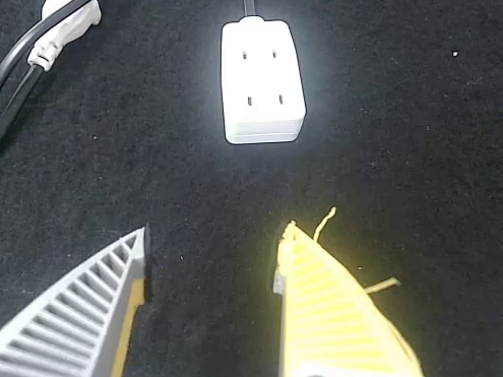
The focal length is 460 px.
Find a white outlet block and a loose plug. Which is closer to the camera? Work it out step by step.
White outlet block: at (263, 81), depth ≈ 17.6 cm
Loose plug: at (78, 22), depth ≈ 19.9 cm
Comparison: 17.6 < 19.9
Closer: white outlet block
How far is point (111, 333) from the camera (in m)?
0.10
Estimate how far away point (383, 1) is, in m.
0.22
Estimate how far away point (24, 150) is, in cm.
18.9
